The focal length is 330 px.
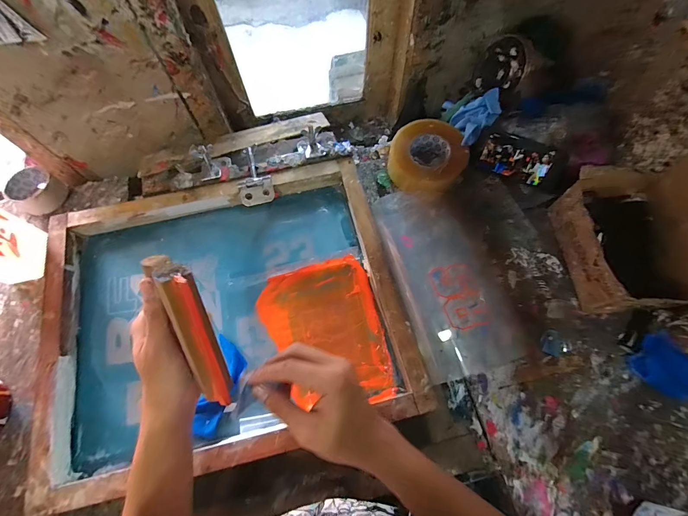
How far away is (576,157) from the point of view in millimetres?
590

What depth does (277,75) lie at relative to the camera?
1.680m

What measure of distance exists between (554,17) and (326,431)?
839mm

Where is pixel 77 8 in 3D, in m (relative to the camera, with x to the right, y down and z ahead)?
(-0.379, -0.354, 0.466)

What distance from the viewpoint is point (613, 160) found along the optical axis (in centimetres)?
59.7

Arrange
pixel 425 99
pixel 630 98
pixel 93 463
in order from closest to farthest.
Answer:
pixel 93 463, pixel 630 98, pixel 425 99

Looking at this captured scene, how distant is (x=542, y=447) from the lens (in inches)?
18.24

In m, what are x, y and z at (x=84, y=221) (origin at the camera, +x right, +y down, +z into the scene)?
(-0.462, -0.064, 0.584)

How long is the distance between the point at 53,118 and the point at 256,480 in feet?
2.389

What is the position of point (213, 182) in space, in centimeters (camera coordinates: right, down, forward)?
(-23.9, -13.9, 60.3)

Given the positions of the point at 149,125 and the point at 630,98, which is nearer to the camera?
the point at 630,98

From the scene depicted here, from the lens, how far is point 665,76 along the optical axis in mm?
503

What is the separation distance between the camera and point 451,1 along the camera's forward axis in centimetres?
58.6

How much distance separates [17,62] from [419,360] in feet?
2.477

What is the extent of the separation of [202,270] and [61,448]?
0.309 meters

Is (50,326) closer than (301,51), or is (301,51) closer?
(50,326)

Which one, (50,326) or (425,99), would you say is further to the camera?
(425,99)

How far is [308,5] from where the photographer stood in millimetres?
1736

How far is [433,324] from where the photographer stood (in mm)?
533

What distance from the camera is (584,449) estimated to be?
458mm

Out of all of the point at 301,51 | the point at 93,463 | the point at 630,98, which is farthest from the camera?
the point at 301,51

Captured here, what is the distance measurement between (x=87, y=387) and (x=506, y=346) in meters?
0.663

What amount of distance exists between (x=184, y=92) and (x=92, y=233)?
30.9 centimetres
